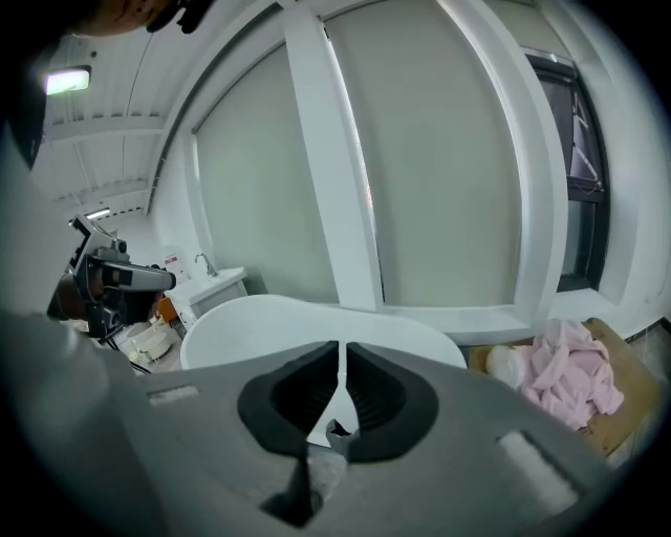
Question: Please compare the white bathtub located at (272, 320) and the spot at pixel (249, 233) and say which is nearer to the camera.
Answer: The white bathtub located at (272, 320).

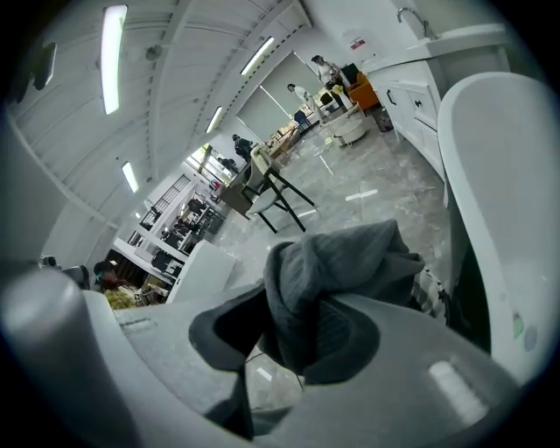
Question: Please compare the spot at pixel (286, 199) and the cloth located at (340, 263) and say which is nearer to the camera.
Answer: The cloth located at (340, 263).

